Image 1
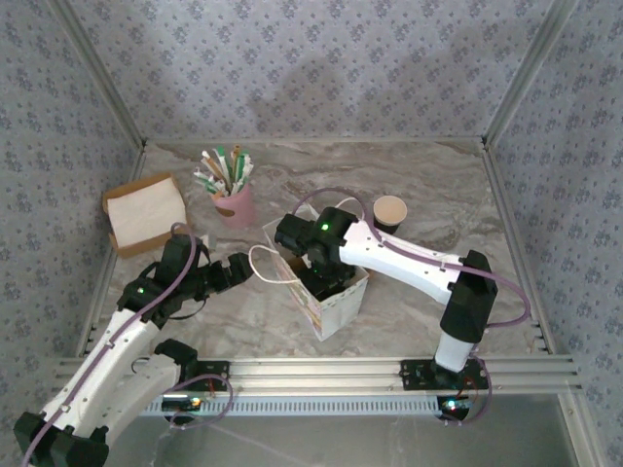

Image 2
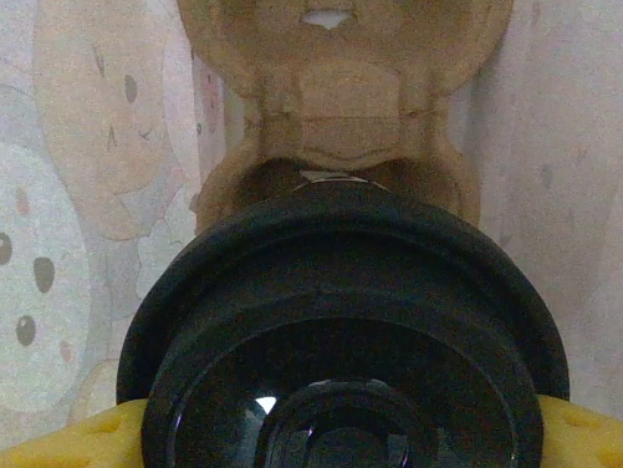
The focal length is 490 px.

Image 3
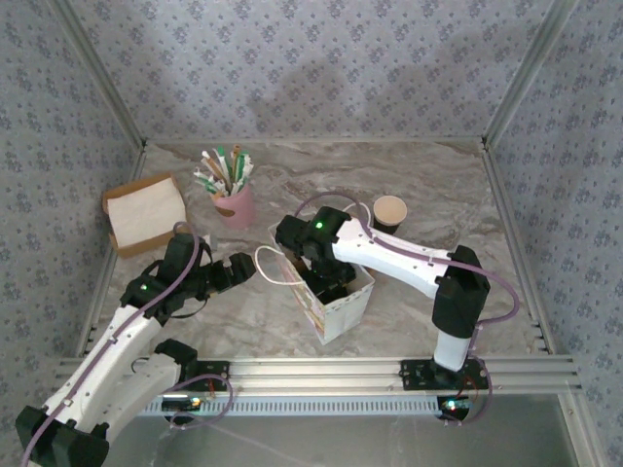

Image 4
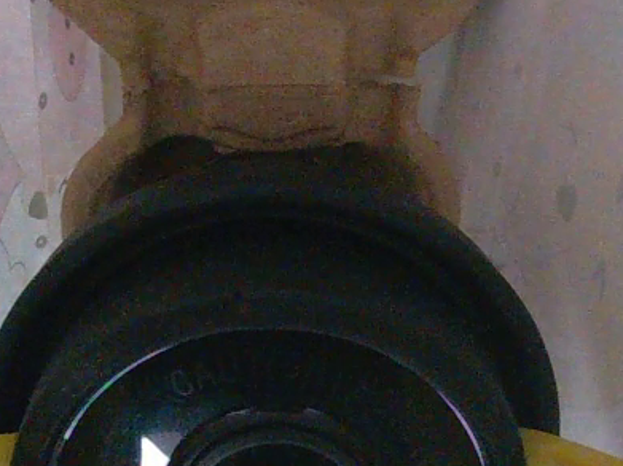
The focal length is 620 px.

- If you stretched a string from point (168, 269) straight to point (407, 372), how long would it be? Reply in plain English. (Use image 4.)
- The distance is about 31 millimetres.
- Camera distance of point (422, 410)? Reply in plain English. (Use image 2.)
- Estimated at 73 millimetres.
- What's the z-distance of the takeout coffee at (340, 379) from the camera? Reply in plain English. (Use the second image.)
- It's roughly 72 millimetres from the lens.
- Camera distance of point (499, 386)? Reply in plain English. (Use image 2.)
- 71 millimetres or so.
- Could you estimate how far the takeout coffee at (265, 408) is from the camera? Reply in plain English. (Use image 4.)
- 72 millimetres.
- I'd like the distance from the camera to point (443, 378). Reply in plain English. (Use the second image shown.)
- It's 72 millimetres away.
